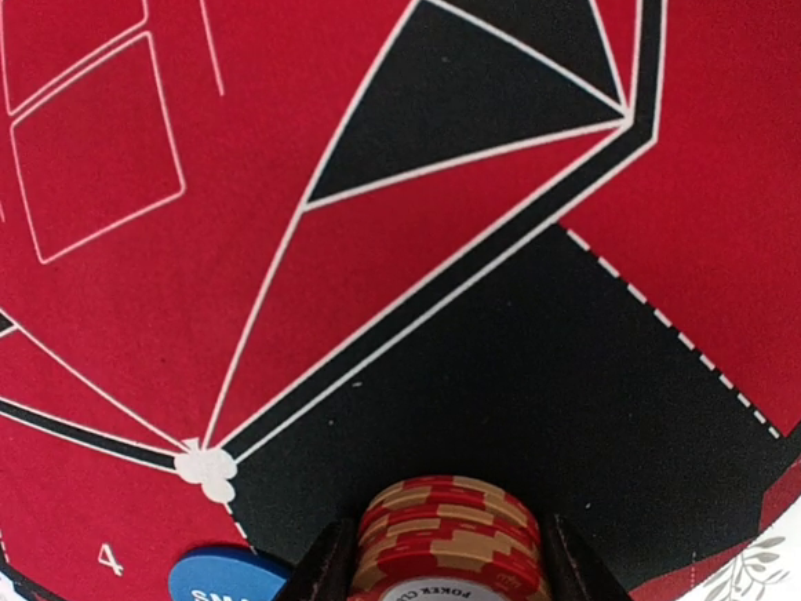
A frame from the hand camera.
> Across and up/down, how far is the blue button disc located at (228, 597) from where the TCP is pointing? A rough figure will do. Reply in plain English.
Shift it 0.06 m left and 0.02 m down.
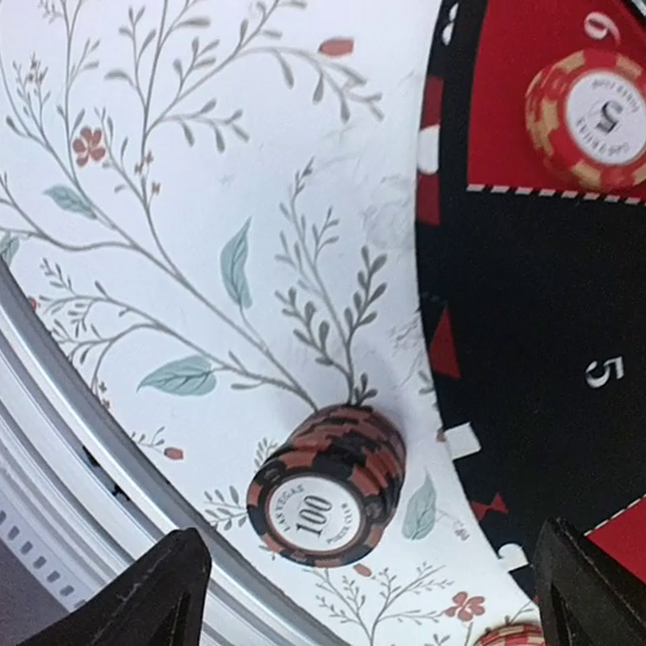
> Across and up/down, how far is the red-and-cream chip located at (599, 117) from where the TCP is pointing? A rough figure will do. Reply in plain English.
Shift it 0.06 m right and 0.09 m up.
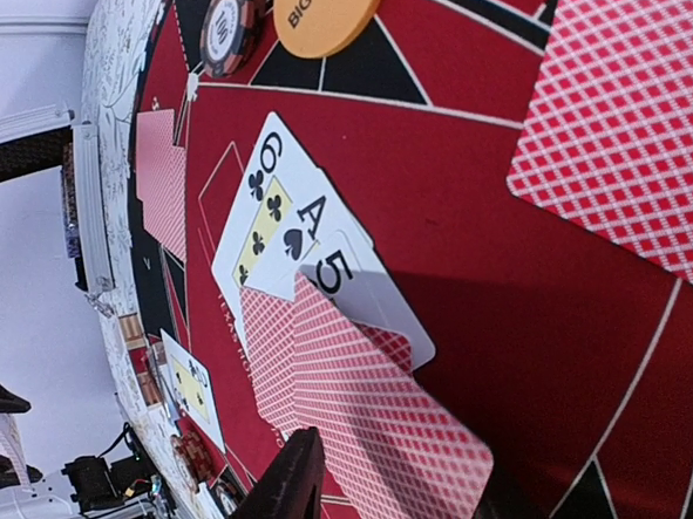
> Across and up/down, how far is the orange button disc located at (332, 2) from where the TCP is pointing? A rough figure will do. Reply in plain English.
Shift it 0.01 m left and 0.11 m up.
